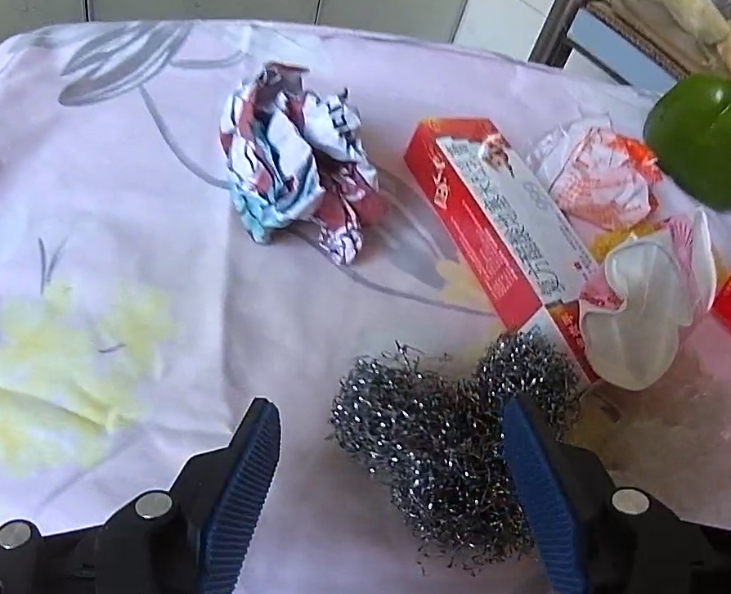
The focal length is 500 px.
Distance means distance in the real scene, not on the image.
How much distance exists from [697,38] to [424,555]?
519 millimetres

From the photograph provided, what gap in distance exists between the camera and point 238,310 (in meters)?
0.17

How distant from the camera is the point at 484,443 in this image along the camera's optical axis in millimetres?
131

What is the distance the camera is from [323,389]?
161 mm

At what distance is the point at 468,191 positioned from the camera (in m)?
0.20

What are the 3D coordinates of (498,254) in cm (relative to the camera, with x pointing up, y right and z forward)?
(1.6, 5.0, 18.7)

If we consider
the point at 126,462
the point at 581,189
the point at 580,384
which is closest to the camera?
the point at 126,462

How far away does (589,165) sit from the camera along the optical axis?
212 mm

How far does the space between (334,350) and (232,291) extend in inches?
1.65

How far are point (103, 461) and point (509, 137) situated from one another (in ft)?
0.81

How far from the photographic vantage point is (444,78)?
0.891 feet

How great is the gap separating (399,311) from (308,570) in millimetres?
97

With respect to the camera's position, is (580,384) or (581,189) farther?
(581,189)

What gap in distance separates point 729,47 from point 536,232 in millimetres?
408

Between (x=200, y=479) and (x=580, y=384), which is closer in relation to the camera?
(x=200, y=479)

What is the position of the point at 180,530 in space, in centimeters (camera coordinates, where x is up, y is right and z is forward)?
(-3.9, -3.1, 7.4)

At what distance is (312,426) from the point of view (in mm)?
153

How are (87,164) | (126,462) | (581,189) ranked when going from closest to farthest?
1. (126,462)
2. (87,164)
3. (581,189)

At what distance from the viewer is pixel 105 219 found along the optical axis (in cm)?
18.0

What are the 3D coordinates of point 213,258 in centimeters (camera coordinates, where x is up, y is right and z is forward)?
(1.4, -5.7, 18.1)

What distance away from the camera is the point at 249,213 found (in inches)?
7.11

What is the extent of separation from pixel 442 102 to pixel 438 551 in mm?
224

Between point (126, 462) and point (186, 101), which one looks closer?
point (126, 462)
